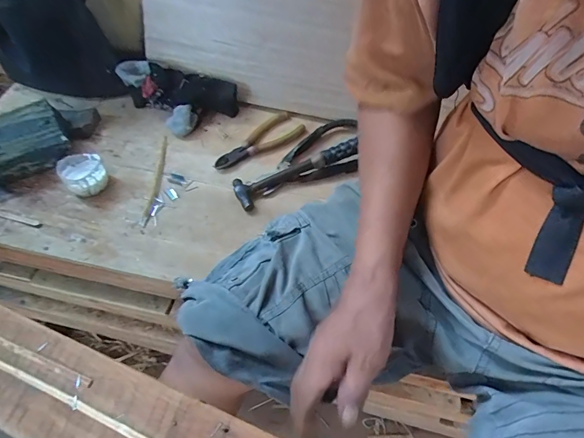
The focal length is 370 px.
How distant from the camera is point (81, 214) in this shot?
530mm

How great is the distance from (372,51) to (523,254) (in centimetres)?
20.2

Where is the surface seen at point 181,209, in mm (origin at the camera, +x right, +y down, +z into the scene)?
(-160, -13, 543)

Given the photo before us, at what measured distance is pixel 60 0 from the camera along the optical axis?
0.545 m

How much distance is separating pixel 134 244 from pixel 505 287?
0.439 meters

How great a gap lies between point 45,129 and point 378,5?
492 millimetres

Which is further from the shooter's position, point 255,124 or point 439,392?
point 255,124

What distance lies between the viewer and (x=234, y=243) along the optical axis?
52.5 cm

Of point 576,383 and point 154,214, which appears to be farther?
point 154,214

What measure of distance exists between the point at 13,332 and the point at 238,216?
289 mm

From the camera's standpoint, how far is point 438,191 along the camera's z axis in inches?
13.82

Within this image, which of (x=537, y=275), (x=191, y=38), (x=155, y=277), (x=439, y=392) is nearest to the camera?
(x=537, y=275)

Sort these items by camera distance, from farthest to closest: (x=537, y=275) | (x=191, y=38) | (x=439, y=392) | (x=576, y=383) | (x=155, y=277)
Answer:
(x=191, y=38), (x=439, y=392), (x=155, y=277), (x=576, y=383), (x=537, y=275)

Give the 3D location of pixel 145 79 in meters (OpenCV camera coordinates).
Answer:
(-0.247, -0.235, 0.628)

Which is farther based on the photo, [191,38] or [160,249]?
[191,38]

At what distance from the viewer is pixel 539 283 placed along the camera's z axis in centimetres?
27.5

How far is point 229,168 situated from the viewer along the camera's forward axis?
58.2 cm

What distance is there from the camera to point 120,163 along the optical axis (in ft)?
1.917

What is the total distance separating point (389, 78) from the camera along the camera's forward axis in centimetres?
32.9

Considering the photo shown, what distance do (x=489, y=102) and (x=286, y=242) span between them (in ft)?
0.786

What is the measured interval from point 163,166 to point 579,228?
53.0 centimetres

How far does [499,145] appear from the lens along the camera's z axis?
10.91 inches

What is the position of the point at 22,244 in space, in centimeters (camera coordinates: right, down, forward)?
(-36.2, 3.4, 50.1)
